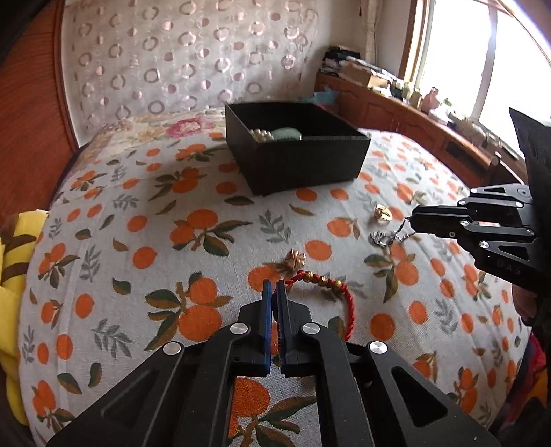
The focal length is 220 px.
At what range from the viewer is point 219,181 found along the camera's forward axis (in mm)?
211

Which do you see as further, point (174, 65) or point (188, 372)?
point (174, 65)

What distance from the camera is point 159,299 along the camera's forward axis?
12.1cm

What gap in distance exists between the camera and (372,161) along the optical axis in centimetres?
28.3

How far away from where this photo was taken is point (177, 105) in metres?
1.616

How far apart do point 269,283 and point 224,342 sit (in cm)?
5.1

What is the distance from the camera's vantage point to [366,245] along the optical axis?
0.562 ft

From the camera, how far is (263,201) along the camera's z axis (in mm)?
196

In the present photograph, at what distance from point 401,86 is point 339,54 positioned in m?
0.664

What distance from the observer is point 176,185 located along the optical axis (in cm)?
20.2

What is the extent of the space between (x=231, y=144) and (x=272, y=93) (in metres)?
2.001

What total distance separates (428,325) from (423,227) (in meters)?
0.079

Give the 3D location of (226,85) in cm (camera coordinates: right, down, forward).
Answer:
(-44.9, -129.4, 166.5)

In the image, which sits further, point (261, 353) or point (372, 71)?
point (372, 71)

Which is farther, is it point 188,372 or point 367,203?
point 367,203

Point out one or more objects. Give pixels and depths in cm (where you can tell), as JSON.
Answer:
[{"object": "bed", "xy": [134, 239], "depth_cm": 15.1}, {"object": "red cord bracelet", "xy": [330, 291]}]

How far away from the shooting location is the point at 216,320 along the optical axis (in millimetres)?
118

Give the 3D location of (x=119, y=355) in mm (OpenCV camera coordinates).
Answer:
(-98, 81, 89)
